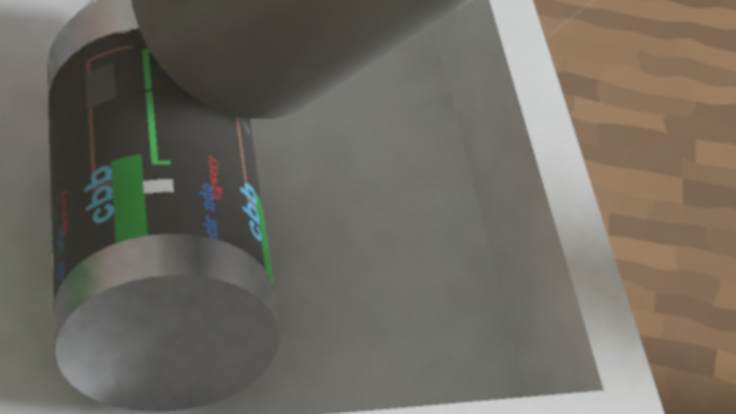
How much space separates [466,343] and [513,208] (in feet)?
0.152

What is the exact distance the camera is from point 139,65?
508mm

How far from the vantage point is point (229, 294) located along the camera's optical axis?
1.517ft

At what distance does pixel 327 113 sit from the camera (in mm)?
590

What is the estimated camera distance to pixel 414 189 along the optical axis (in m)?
0.567

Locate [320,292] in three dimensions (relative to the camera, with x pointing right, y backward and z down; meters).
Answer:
(-0.016, -0.534, 0.028)

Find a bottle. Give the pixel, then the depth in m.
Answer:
(151, 222), 0.465 m

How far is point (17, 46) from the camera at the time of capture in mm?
604

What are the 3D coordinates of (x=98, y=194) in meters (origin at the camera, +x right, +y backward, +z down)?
(-0.078, -0.477, -0.004)

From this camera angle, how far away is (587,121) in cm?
59.9

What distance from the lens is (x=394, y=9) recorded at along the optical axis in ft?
1.428

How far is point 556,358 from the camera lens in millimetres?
473
